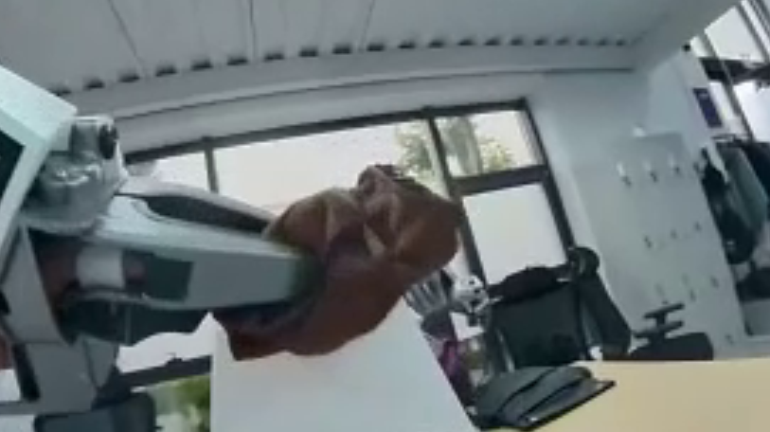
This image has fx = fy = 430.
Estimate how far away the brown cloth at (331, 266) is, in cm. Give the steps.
True size ≈ 6.8 cm
Opposite edges: (285, 214), (379, 320)
Size in the image = √((379 - 285)² + (320 - 214)²) = 142 px
Distance from the camera = focal length × true size / size in the image = 430 × 6.8 / 142 = 20.6 cm
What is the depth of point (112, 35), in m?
2.031
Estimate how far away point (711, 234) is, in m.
2.918
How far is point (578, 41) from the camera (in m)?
3.533
